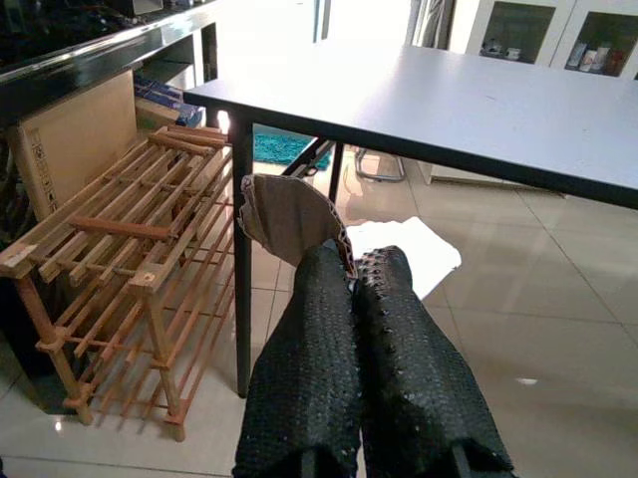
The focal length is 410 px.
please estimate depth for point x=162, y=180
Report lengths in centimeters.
Maybe 79.8 cm.
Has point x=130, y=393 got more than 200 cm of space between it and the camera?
nope
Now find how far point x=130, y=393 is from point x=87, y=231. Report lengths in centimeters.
Just about 42.5 cm.
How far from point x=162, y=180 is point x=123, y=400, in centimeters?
I'd say 48.7 cm.
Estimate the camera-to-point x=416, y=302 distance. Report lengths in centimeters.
That's 7.3 cm.
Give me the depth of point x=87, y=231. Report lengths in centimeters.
Looks like 65.0 cm.
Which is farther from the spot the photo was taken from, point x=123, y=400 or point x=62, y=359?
Point x=123, y=400, I'd say.
